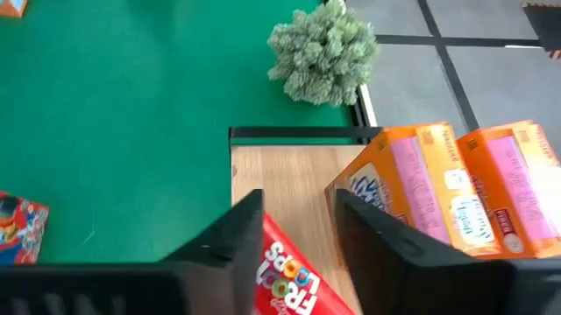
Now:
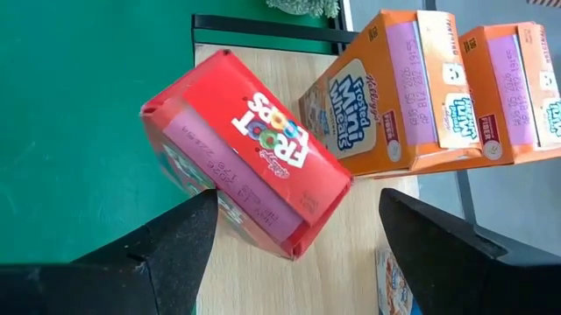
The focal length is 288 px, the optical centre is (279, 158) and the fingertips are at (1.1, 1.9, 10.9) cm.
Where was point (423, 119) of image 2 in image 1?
[434, 222]
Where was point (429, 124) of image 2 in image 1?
[440, 227]
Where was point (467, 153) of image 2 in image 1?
[484, 251]
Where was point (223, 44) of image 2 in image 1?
[256, 144]
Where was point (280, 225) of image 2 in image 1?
out of view
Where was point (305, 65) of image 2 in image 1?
[329, 158]
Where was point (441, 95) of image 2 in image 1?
[447, 200]
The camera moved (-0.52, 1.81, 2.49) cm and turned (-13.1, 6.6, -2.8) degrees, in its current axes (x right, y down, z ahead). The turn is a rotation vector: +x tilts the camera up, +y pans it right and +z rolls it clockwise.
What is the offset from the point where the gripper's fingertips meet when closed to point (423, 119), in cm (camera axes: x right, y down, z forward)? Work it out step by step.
Same point in image 1: (434, 222)
Lens distortion: small
Corrected for the turn = (434, 222) rotated by (13.1, -6.6, 2.8) degrees = (389, 160)
Disparity in y = 160 - 119 = 41 px
Pixels from centre = 160 - 158 = 2 px
Depth = (focal length * move down - pixels from centre * move ahead) / disparity = (288 * 1.81 - 2 * 2.49) / 41 = (521.28 - 4.98) / 41 = 516.3 / 41 = 12.6 cm
Right of the camera = (x - centre x) * depth / focal length = (423 - 279) * 12.6 / 288 = 6.3 cm
Down from the camera = (y - centre y) * depth / focal length = (119 - 158) * 12.6 / 288 = -1.7 cm
From the fingertips = (right, down, depth) - fingertips = (6.3, -1.7, 12.6) - (1.1, 1.9, 10.9) = (5.2, -3.6, 1.7) cm
Would closing now pinch that exact spot? no
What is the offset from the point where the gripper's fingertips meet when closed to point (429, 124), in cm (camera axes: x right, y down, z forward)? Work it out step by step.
Same point in image 1: (440, 227)
Lens distortion: small
Corrected for the turn = (440, 227) rotated by (13.1, -6.6, 2.8) degrees = (393, 164)
Disparity in y = 164 - 124 = 40 px
Pixels from centre = 164 - 158 = 6 px
Depth = (focal length * move down - pixels from centre * move ahead) / disparity = (288 * 1.81 - 6 * 2.49) / 40 = (521.28 - 14.94) / 40 = 506.34 / 40 = 12.7 cm
Right of the camera = (x - centre x) * depth / focal length = (429 - 279) * 12.7 / 288 = 6.6 cm
Down from the camera = (y - centre y) * depth / focal length = (124 - 158) * 12.7 / 288 = -1.5 cm
From the fingertips = (right, down, depth) - fingertips = (6.6, -1.5, 12.7) - (1.1, 1.9, 10.9) = (5.5, -3.4, 1.8) cm
Would closing now pinch that exact spot? no
